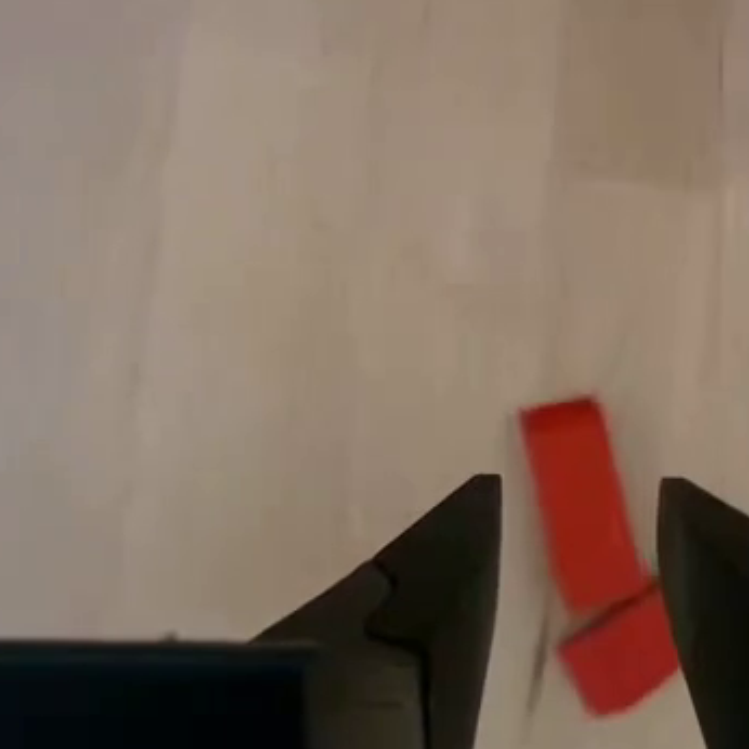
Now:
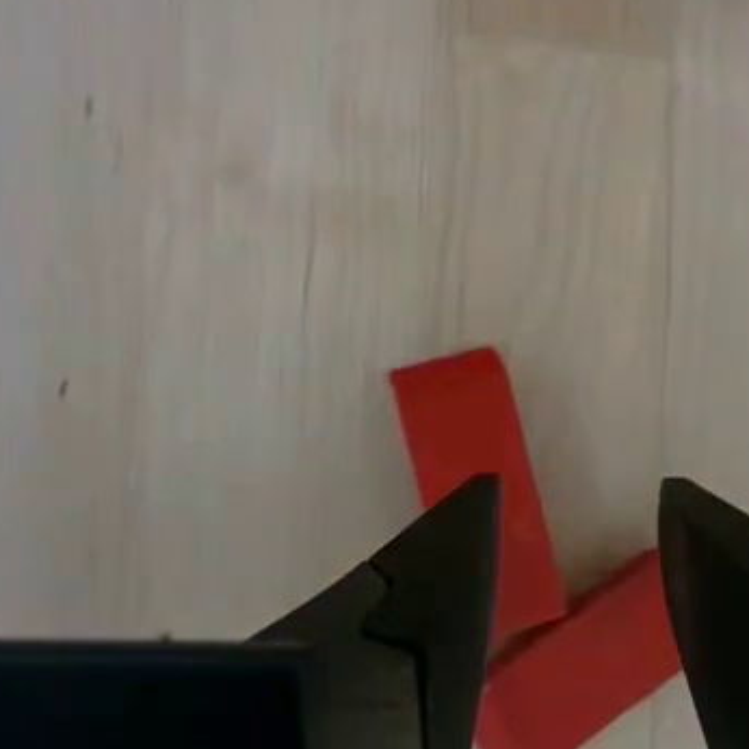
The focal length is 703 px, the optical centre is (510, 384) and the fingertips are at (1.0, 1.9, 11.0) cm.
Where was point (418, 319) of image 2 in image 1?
[539, 376]
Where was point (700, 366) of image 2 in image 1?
[740, 414]
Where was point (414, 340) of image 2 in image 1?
[536, 391]
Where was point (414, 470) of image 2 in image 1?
[537, 490]
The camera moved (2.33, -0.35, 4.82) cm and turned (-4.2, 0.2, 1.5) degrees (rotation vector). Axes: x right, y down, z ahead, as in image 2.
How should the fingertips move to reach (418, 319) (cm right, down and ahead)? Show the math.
Same point in image 1: (539, 376)
Lens distortion: small
Without the rotation = (539, 376) rotated by (4.2, -0.2, -1.5) degrees = (536, 324)
Parallax in x = 536 - 418 = 118 px
Pixels from centre = 536 - 510 = 26 px
Depth = (focal length * move right - pixels from centre * move ahead) / parallax = (703 * 2.33 - 26 * 4.82) / 118 = (1637.99 - 125.32) / 118 = 1512.67 / 118 = 12.8 cm
Right of the camera = (x - centre x) * depth / focal length = (418 - 510) * 12.8 / 703 = -1.7 cm
Down from the camera = (y - centre y) * depth / focal length = (319 - 384) * 12.8 / 703 = -1.2 cm
Offset = (right, down, depth) - fingertips = (-1.7, -1.2, 12.8) - (1.0, 1.9, 11.0) = (-2.7, -3.1, 1.8) cm
Between the fingers? no
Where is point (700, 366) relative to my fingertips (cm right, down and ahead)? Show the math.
Same point in image 1: (740, 414)
Lens distortion: small
Without the rotation = (740, 414) rotated by (4.2, -0.2, -1.5) degrees = (737, 356)
Parallax in x = 737 - 700 = 37 px
Pixels from centre = 737 - 510 = 227 px
Depth = (focal length * move right - pixels from centre * move ahead) / parallax = (703 * 2.33 - 227 * 4.82) / 37 = (1637.99 - 1094.14) / 37 = 543.85 / 37 = 14.7 cm
Right of the camera = (x - centre x) * depth / focal length = (700 - 510) * 14.7 / 703 = 4.0 cm
Down from the camera = (y - centre y) * depth / focal length = (366 - 384) * 14.7 / 703 = -0.4 cm
Offset = (right, down, depth) - fingertips = (4.0, -0.4, 14.7) - (1.0, 1.9, 11.0) = (3.0, -2.3, 3.7) cm
Between the fingers? no
